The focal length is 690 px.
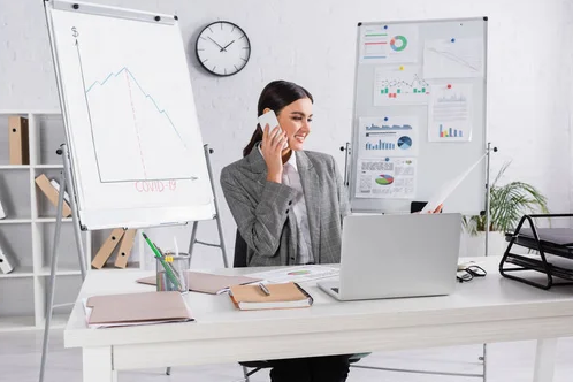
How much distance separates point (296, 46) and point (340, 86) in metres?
0.36

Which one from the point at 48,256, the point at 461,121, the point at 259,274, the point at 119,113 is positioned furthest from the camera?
the point at 48,256

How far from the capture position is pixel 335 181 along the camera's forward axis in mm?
2314

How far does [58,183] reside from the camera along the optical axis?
377cm

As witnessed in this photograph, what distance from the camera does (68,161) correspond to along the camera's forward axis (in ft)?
8.31

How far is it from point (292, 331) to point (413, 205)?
1.59m

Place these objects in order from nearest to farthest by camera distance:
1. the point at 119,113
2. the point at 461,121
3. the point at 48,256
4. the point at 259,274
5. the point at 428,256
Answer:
the point at 428,256 < the point at 259,274 < the point at 119,113 < the point at 461,121 < the point at 48,256

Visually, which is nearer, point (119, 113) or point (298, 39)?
point (119, 113)

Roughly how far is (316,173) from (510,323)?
3.31 ft

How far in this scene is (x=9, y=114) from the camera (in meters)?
3.83

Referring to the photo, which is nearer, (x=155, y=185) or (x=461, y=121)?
(x=155, y=185)

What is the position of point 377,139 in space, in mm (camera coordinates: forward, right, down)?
(2875, 379, -212)

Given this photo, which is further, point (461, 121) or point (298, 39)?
point (298, 39)

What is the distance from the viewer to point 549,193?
14.6 ft

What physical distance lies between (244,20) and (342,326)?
3.10 metres

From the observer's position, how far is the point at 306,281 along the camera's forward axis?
5.36 ft

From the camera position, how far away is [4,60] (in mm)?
3923

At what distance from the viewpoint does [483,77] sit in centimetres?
283

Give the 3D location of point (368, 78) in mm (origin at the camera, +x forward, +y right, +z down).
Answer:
(2919, 346, -472)

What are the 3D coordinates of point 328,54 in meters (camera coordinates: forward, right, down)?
(4.18, 0.25, -0.82)

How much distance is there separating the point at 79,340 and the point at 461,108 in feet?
6.69

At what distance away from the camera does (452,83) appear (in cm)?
285

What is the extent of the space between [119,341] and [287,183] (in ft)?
3.68
